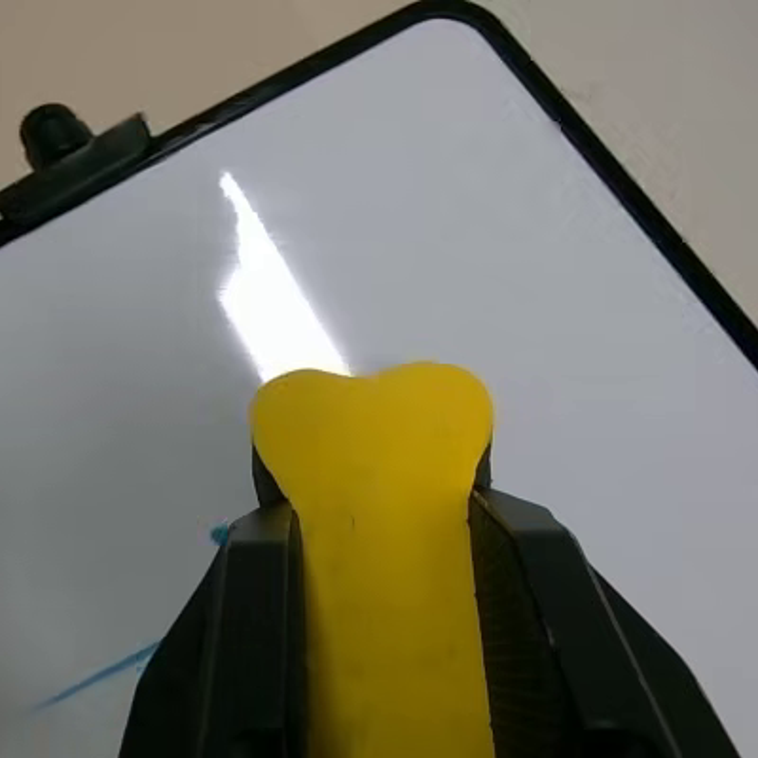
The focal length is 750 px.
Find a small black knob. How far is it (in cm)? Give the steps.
Position in the image: (50, 131)
Endpoints: (24, 147), (77, 117)
Size in the image = sqrt((77 - 24)^2 + (147 - 117)^2) = 61 px
True size: about 1.2 cm
Depth = focal length * true size / size in the image = 750 * 1.2 / 61 = 14.8 cm
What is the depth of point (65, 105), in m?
0.149
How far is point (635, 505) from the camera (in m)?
0.123
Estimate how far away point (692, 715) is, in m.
0.063
